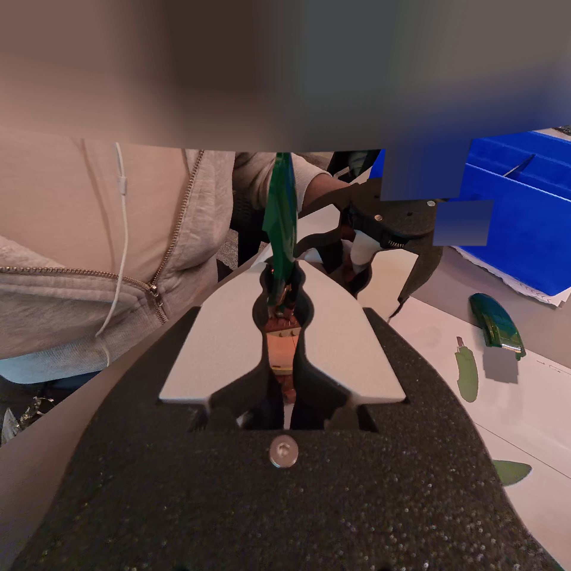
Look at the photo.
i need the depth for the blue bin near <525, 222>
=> approx. 10.4 inches
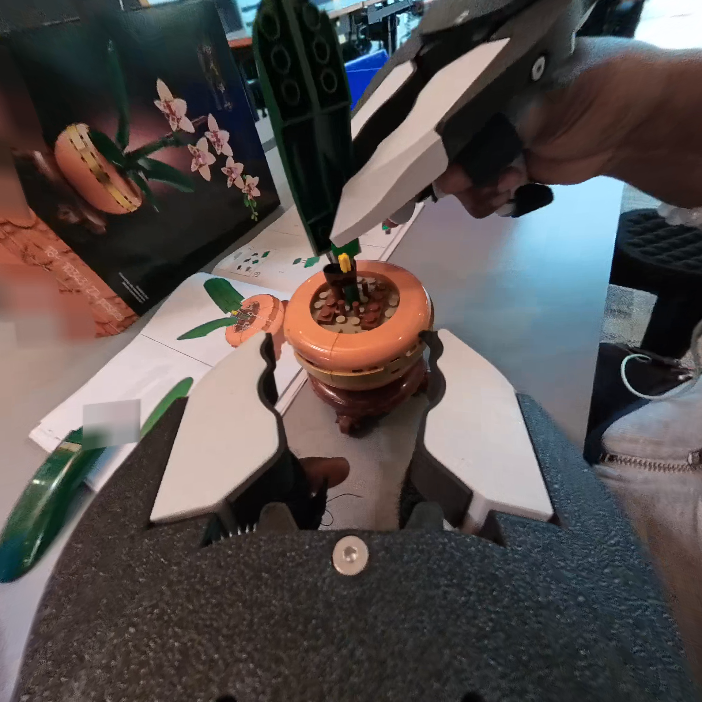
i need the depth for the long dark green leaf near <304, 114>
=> approx. 4.0 inches
